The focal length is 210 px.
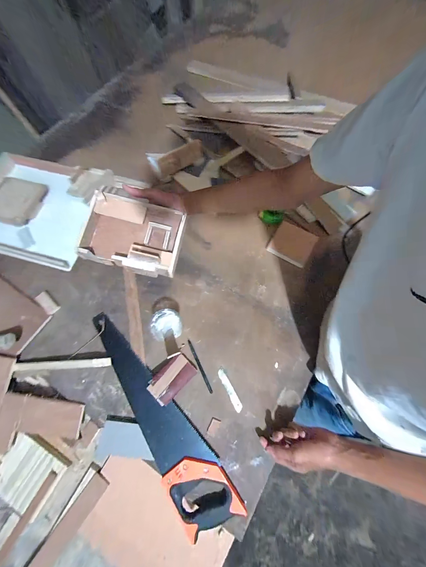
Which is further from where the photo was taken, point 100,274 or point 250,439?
point 100,274

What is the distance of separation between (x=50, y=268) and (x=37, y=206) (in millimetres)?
243

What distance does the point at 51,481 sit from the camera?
46.8cm

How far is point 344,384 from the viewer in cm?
40.2

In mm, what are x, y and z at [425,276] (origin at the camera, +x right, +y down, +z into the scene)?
(203, -7, 199)

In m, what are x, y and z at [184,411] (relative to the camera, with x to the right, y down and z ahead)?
(-0.066, 0.295, 0.480)

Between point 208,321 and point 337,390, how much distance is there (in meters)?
0.33

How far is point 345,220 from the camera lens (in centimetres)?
63.7

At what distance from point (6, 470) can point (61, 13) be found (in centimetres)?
170.8

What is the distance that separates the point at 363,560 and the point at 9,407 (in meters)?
1.70

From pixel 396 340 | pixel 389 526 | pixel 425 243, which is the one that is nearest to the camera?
pixel 425 243

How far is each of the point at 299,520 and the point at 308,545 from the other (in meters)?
0.08

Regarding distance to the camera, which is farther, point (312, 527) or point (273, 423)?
point (312, 527)

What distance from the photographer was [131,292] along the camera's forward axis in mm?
568

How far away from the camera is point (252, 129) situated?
68.3cm

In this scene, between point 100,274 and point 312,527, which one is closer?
point 100,274

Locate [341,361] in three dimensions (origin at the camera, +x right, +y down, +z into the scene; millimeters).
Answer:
(237, 143, 383)

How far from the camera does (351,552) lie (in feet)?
3.41

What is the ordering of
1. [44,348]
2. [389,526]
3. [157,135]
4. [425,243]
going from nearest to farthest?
[425,243] → [44,348] → [157,135] → [389,526]

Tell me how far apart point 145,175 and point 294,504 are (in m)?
1.83

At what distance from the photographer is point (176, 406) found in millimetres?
480

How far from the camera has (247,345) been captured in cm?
54.1

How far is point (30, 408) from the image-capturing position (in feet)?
1.58
